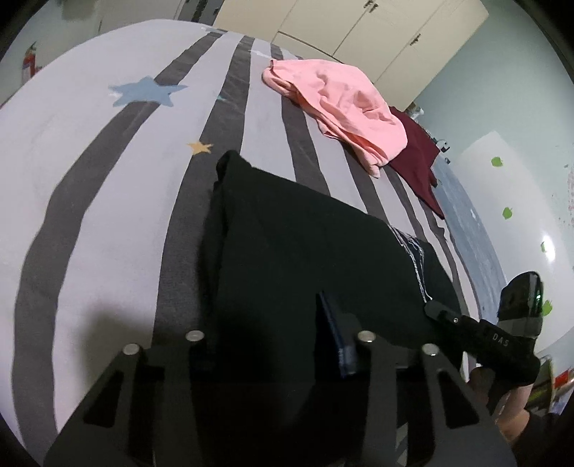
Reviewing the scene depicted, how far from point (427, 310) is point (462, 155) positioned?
1.70m

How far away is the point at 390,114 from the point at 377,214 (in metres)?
0.31

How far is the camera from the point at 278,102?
304mm

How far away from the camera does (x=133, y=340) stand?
88 mm

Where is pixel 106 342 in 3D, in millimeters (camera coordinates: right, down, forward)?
(-91, 56, 79)

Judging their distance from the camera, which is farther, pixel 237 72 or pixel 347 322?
pixel 237 72

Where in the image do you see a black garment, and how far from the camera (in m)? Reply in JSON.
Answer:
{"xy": [297, 244], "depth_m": 0.155}

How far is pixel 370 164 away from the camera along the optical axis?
1.000 feet

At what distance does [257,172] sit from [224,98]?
15.3 centimetres

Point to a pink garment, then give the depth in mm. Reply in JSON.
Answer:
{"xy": [341, 107], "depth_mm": 323}

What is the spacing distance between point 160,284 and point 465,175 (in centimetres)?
177.3

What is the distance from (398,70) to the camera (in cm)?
112.1

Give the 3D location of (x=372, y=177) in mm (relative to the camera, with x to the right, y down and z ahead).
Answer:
(141, -88, 309)

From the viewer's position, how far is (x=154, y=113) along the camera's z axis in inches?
6.87

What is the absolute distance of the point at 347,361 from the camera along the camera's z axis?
0.07 m

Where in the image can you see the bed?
(89, 151)

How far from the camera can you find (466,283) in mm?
324

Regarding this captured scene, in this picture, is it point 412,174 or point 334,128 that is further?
point 412,174

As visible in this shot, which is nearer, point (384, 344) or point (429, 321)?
point (384, 344)

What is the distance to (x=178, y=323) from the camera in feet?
0.34
